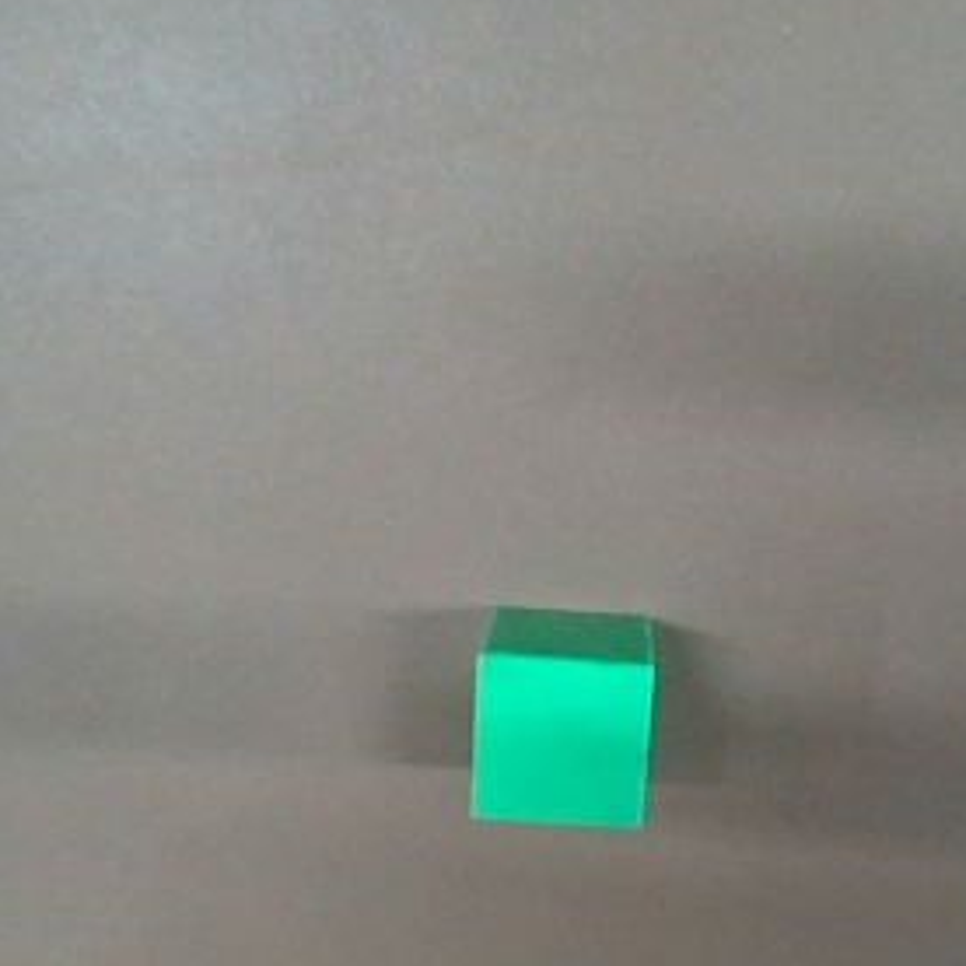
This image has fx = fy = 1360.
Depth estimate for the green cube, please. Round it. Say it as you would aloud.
Ten inches
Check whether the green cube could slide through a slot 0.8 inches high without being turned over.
No
